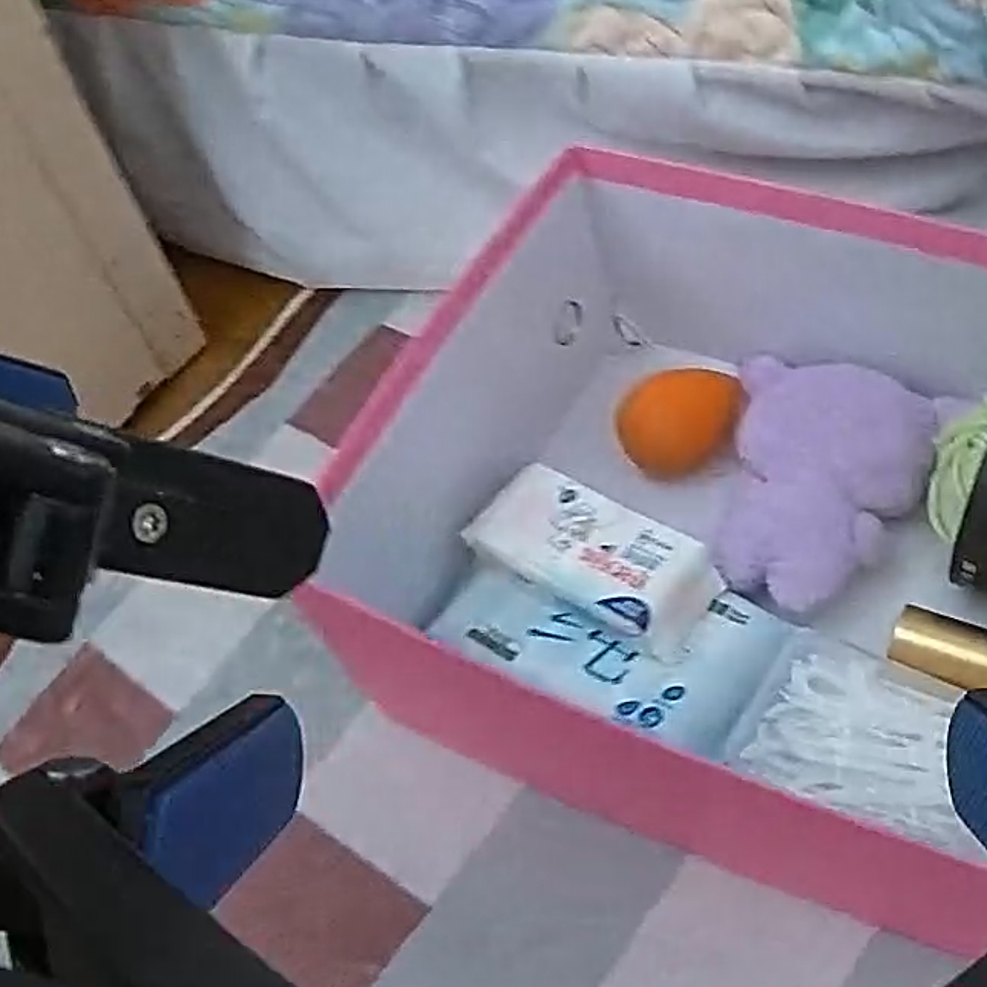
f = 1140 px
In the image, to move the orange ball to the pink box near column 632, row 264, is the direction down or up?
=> Up.
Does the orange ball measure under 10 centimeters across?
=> Yep.
